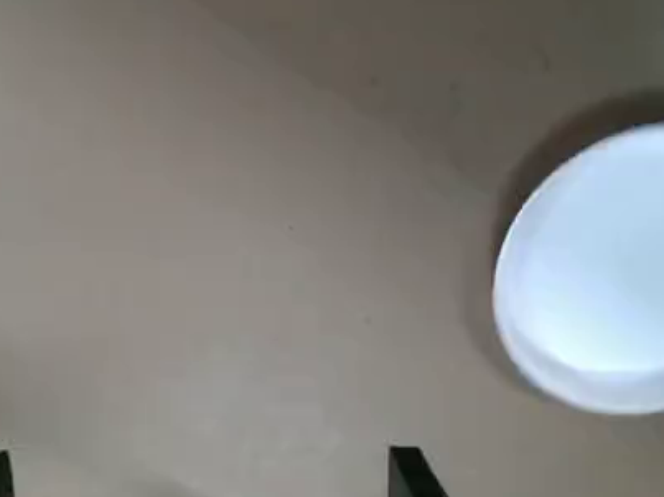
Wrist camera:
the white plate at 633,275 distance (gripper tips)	35 centimetres.
